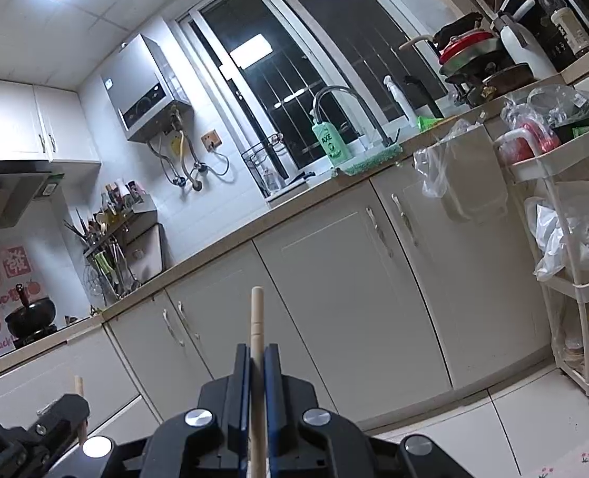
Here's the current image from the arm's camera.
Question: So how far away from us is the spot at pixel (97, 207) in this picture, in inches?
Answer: It's roughly 67.5 in from the lens.

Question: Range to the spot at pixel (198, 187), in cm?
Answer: 156.3 cm from the camera.

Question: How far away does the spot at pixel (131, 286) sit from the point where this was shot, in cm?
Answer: Close to 152.4 cm.

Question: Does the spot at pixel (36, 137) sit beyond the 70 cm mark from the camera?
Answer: yes

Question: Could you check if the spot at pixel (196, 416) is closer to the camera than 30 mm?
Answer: no

